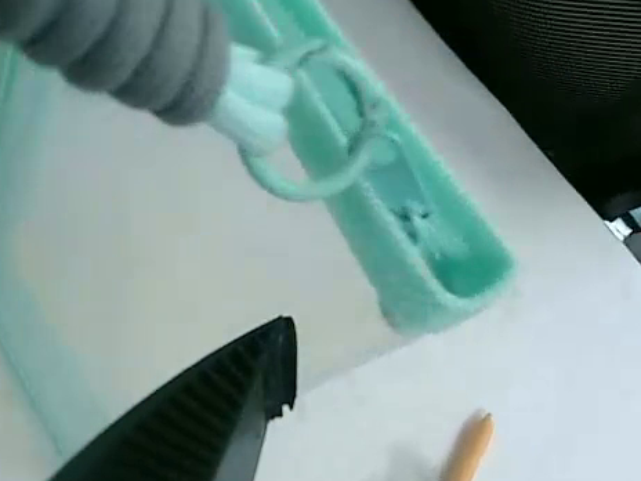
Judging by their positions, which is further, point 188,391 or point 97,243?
point 97,243

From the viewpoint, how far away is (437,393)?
347mm

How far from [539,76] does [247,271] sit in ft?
0.959

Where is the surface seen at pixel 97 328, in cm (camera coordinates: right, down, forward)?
(-10.2, 4.0, 28.5)

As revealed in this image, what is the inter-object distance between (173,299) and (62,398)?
0.213 ft

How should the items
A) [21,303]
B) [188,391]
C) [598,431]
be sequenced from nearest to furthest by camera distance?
[188,391] < [21,303] < [598,431]

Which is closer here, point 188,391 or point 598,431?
point 188,391

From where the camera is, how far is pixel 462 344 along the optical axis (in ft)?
1.196

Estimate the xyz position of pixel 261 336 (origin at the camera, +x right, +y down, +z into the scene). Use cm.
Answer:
(-1.2, 1.9, 12.4)

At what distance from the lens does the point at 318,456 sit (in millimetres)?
308

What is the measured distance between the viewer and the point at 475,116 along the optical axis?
436 mm

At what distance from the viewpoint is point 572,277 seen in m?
0.422

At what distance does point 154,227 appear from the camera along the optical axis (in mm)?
312

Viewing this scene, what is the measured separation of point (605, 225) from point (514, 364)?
5.78 inches

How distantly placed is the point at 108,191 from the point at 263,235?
0.081 meters

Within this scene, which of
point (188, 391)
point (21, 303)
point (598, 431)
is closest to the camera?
point (188, 391)

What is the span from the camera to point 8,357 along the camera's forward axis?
0.875 feet

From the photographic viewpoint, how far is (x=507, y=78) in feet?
1.590

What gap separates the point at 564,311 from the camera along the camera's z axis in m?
0.408

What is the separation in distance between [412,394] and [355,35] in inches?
9.21

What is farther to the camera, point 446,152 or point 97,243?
point 446,152

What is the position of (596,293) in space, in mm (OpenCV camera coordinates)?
(189, 36, 427)

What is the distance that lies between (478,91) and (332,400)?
0.251m
